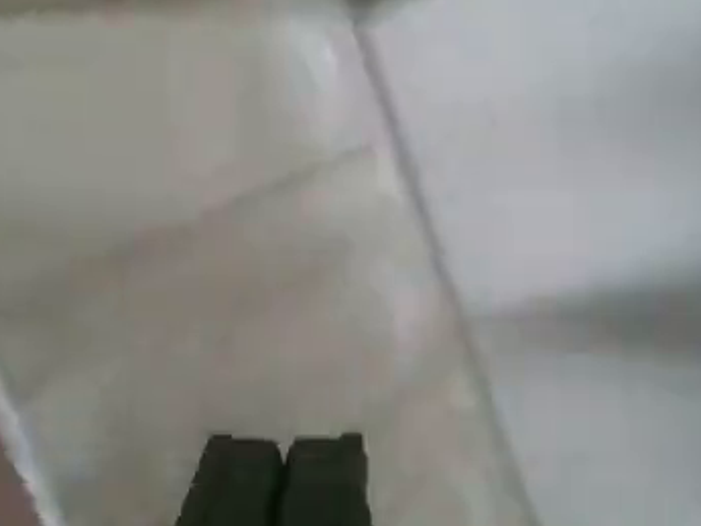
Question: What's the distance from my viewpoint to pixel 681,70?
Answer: Approx. 20.5 cm.

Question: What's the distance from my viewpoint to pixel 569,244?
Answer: Approx. 24.1 cm.

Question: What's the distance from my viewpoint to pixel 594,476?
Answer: Approx. 26.7 cm.

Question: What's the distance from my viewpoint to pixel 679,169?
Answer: Approx. 21.6 cm.

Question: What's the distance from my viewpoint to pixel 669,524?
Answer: Approx. 25.8 cm.

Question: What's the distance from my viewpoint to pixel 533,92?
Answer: Approx. 23.1 cm.

